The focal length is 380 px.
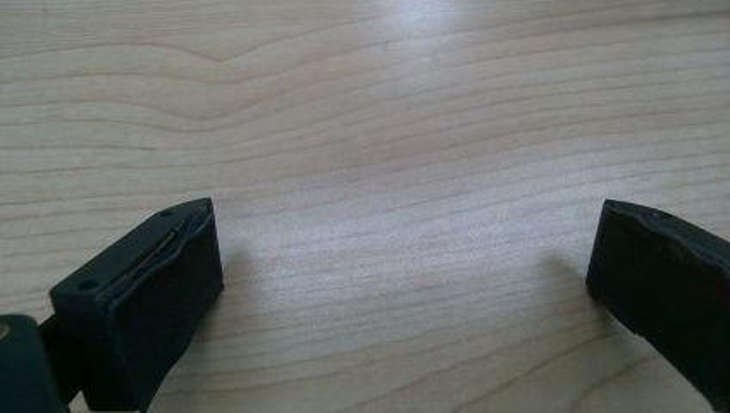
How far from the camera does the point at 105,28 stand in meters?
0.135

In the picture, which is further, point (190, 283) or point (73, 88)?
point (73, 88)

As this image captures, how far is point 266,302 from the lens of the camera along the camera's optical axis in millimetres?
96

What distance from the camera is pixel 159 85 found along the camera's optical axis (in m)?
0.124

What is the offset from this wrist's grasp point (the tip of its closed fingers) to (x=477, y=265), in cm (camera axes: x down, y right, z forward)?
(1.4, 2.0, -1.2)

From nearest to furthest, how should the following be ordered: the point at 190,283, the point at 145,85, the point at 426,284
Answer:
the point at 190,283, the point at 426,284, the point at 145,85

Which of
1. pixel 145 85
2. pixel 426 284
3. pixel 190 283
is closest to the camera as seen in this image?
pixel 190 283

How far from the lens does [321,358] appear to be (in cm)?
9.1

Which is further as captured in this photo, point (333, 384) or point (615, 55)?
point (615, 55)

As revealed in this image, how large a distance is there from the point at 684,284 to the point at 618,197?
5.2 centimetres

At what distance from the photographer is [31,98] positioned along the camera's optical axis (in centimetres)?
12.3

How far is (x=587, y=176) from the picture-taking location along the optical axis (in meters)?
0.111

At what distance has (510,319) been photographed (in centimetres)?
9.4

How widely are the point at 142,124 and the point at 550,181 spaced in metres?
0.127

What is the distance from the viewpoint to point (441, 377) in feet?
0.290

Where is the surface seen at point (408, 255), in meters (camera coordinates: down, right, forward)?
(0.013, 0.012, 0.101)

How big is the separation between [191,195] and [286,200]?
0.092 feet

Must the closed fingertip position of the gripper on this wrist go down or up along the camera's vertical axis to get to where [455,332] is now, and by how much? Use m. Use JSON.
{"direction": "down", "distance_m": 0.029}

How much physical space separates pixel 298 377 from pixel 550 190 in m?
0.086

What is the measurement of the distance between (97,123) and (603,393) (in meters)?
0.161

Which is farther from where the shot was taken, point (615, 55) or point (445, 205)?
point (615, 55)

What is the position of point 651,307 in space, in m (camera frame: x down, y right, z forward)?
(0.019, 0.054, 0.070)

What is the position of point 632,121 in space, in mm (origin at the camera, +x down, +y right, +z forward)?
(-27, 85, 118)

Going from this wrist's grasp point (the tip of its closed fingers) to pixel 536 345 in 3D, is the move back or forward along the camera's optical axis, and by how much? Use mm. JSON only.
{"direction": "back", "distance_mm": 20}

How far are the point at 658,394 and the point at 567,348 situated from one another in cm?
2.1

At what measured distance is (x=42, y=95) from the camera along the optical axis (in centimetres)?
12.3

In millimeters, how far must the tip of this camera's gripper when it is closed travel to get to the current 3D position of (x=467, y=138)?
32
